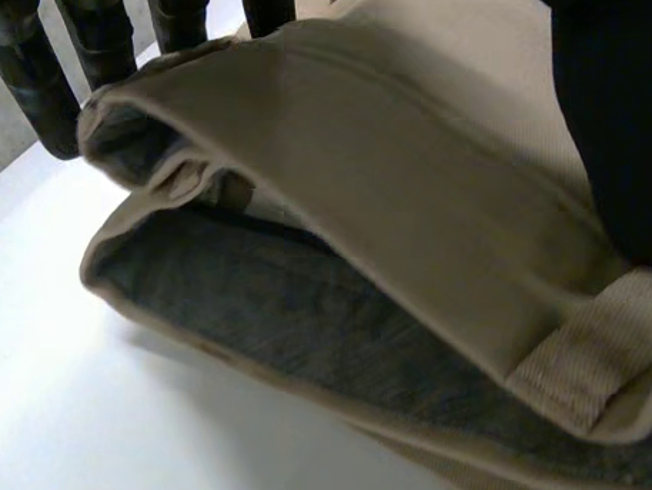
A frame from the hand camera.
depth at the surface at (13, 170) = 52 cm.
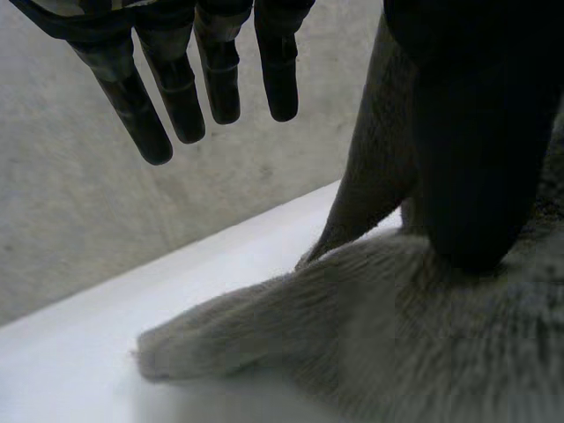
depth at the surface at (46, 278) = 50 cm.
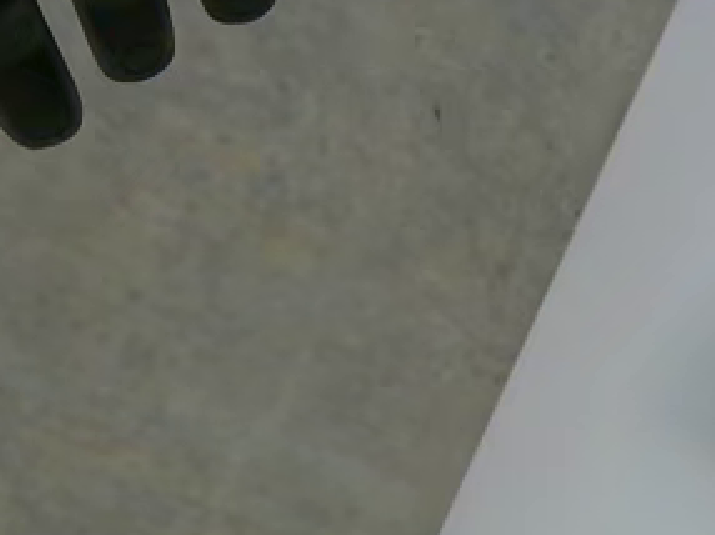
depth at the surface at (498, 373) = 58 cm.
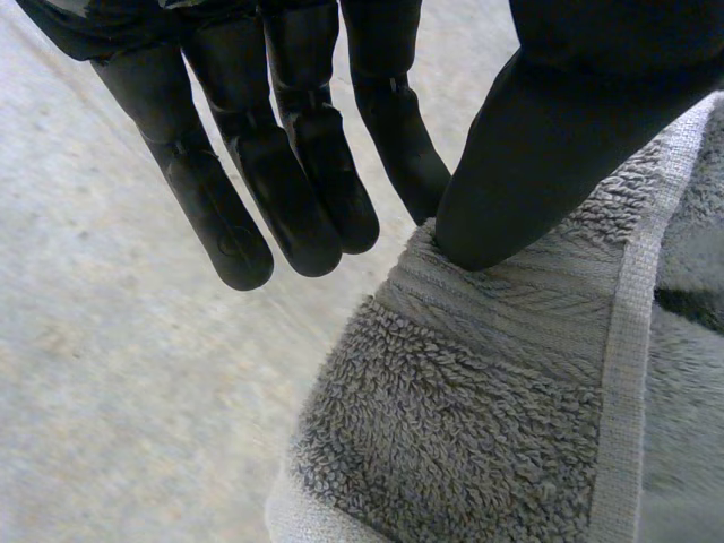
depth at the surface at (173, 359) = 61 cm.
